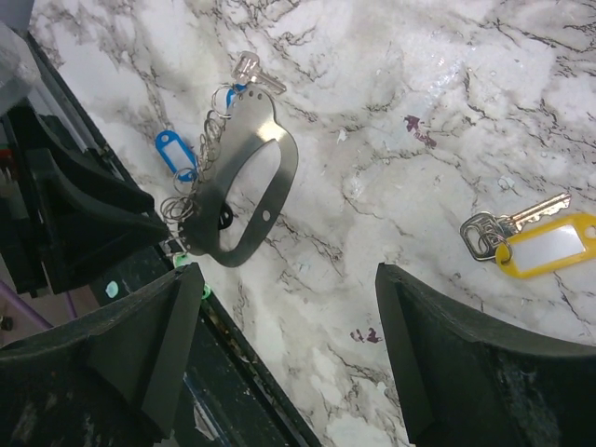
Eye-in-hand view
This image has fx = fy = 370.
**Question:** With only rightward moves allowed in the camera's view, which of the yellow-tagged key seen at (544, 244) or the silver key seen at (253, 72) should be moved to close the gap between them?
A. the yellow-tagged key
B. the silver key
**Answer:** B. the silver key

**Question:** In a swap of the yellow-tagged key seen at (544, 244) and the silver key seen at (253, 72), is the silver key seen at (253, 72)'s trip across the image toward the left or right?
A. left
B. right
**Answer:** B. right

